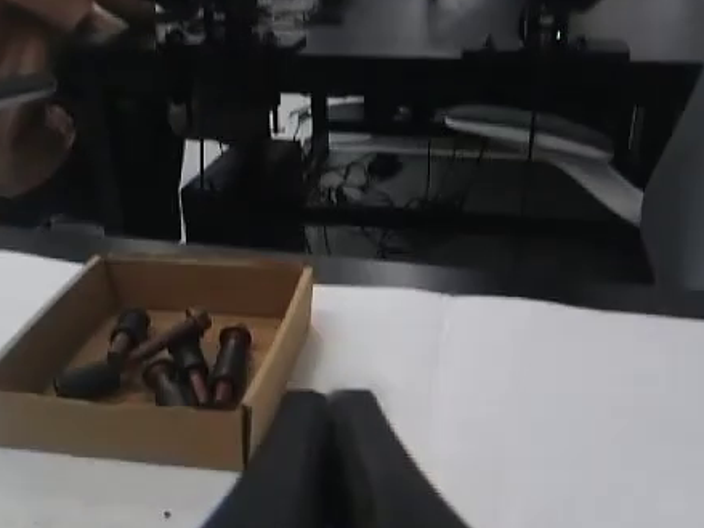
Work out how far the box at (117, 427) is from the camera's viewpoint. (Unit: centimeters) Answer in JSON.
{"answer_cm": 41.0}
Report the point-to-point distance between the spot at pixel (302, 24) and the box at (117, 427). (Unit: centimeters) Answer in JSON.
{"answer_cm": 124.6}
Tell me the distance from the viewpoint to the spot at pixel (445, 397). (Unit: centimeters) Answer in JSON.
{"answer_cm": 46.5}
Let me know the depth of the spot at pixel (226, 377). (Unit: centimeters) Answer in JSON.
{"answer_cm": 45.8}
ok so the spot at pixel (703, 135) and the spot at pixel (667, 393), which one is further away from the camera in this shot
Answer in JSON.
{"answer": "spot at pixel (703, 135)"}
